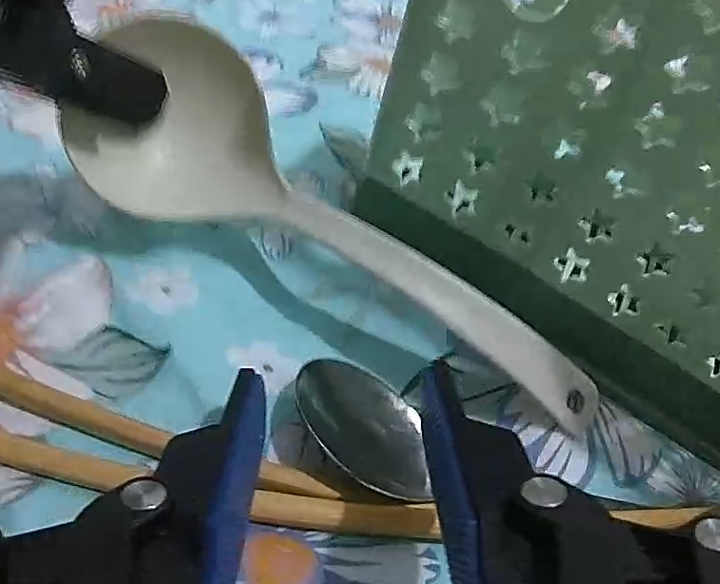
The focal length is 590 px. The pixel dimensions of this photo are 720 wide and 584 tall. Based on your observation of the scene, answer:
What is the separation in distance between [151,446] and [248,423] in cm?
3.9

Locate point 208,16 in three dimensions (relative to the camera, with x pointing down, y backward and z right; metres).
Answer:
(-0.140, -0.269, -0.077)

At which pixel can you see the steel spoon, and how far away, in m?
(360, 433), 0.137 m

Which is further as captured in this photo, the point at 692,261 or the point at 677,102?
the point at 692,261

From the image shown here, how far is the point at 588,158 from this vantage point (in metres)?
0.14

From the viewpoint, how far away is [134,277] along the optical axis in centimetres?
15.9

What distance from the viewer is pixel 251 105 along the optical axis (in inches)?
6.41

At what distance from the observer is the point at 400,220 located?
18.3cm

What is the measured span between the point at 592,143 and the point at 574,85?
1.5 cm

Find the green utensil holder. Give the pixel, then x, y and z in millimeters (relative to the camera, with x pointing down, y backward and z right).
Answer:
(679, 147), at (-33, -121, 76)

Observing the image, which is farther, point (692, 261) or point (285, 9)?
point (285, 9)

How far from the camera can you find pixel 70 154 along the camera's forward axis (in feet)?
0.46

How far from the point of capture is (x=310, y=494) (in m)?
0.13

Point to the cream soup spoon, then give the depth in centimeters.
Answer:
(193, 128), 16.1 centimeters

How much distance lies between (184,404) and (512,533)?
0.09m

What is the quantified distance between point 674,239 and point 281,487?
0.11 meters

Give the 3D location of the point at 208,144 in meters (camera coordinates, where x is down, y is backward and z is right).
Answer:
(-0.043, -0.162, -0.044)

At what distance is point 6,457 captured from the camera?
0.368ft

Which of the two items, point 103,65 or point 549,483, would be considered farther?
point 103,65

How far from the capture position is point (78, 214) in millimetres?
169
